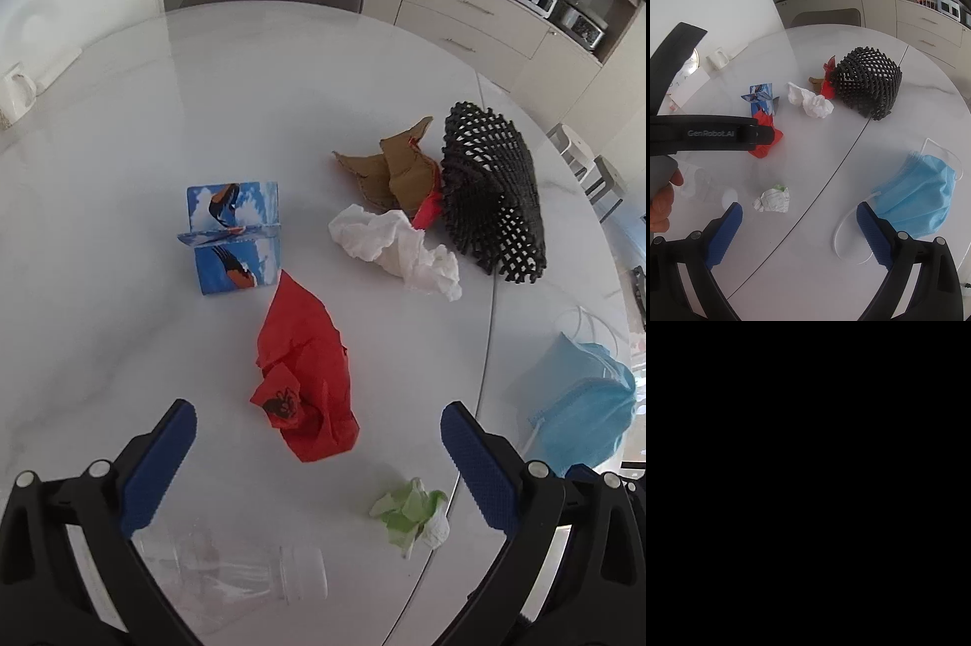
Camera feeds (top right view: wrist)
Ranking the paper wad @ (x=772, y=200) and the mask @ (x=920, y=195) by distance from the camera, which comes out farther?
paper wad
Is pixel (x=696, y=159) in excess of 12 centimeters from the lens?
yes
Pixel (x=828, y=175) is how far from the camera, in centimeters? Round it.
19
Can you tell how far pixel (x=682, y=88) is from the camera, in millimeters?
415
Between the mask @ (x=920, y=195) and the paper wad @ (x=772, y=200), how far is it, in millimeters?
146
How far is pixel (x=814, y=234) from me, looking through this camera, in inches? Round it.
6
